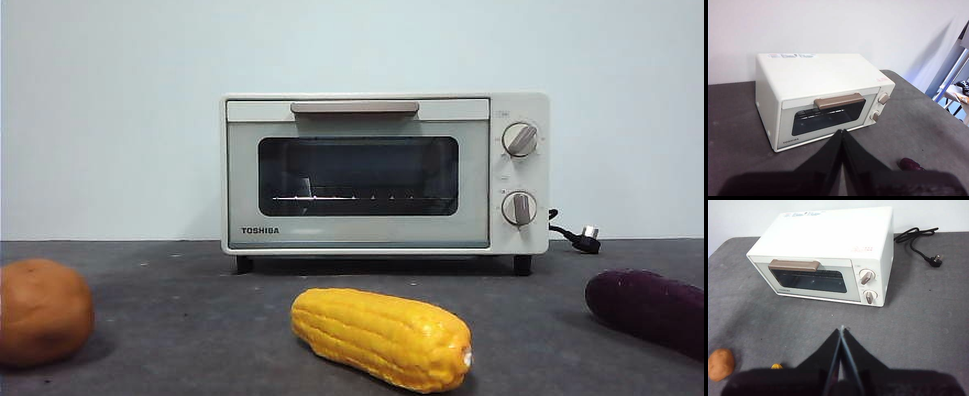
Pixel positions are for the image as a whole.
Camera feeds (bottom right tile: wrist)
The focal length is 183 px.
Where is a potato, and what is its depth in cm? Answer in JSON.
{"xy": [721, 363], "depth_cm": 47.8}
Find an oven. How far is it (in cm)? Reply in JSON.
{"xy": [826, 253], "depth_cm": 42.0}
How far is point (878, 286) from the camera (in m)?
0.444
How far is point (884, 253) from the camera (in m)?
0.430
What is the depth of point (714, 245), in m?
1.083
